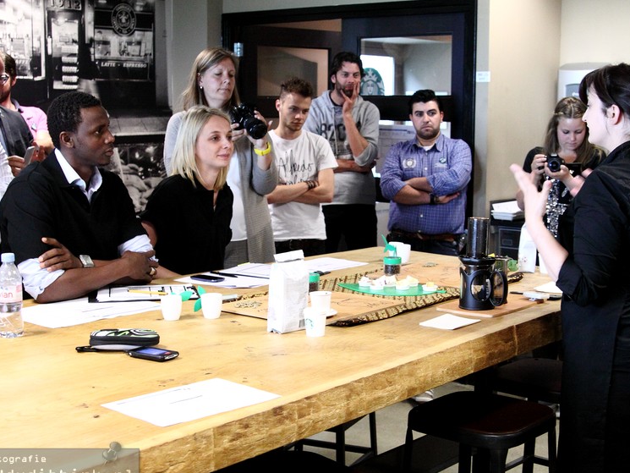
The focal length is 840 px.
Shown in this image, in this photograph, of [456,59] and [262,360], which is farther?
[456,59]

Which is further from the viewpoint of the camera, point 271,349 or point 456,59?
point 456,59

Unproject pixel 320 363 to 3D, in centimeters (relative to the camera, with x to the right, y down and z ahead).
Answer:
(1, 31, 203)

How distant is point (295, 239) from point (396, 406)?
1036 millimetres

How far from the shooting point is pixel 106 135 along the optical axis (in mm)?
2944

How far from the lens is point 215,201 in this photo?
3.50m

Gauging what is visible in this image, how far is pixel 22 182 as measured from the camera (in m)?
2.79

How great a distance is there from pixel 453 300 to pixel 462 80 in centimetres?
308

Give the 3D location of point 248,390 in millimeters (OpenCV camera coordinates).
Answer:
(-143, 330, 1808)

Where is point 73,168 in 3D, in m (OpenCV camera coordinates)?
(-0.83, -0.23, 2.91)

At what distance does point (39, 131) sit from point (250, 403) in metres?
3.26

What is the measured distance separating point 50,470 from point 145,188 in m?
4.96

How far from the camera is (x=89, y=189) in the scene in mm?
2974

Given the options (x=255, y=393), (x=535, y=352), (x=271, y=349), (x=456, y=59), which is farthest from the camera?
(x=456, y=59)

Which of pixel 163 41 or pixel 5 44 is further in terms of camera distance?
pixel 163 41

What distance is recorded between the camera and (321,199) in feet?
14.8

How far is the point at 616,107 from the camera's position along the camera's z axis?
234cm

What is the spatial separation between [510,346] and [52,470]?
1.48 meters

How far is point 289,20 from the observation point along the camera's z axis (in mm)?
6427

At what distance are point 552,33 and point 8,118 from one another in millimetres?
3864

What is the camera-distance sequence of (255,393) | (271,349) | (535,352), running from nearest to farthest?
1. (255,393)
2. (271,349)
3. (535,352)

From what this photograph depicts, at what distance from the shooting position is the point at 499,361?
242 centimetres

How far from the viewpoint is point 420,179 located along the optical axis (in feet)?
16.3
